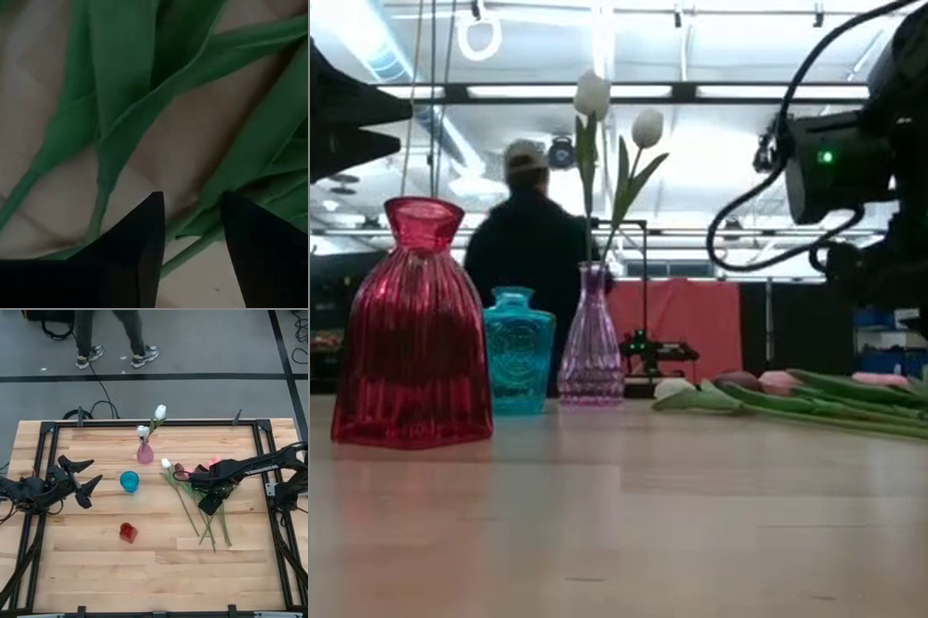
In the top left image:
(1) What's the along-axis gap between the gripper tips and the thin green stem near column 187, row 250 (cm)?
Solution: approximately 0.7 cm
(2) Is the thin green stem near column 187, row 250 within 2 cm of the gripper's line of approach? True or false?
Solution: false
